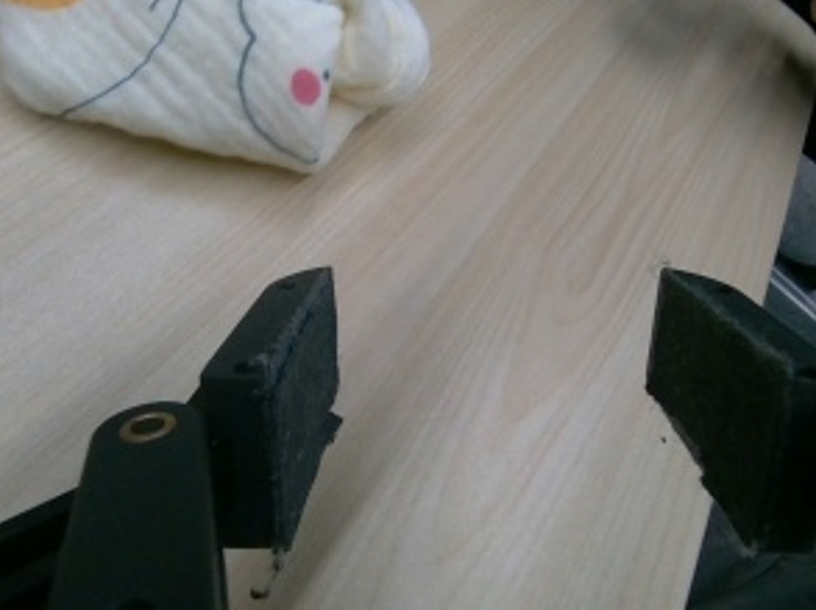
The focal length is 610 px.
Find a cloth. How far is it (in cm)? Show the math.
Location: (232, 48)
Endpoints: (1, 57), (427, 57)
Size in pixels = 427 - 1 = 426 px
Actual size ≈ 10.8 cm
Distance = focal length · actual size / size in pixels = 610 · 10.8 / 426 = 15.5 cm
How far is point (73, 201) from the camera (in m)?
0.147
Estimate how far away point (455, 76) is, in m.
0.227
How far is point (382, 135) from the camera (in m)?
0.198
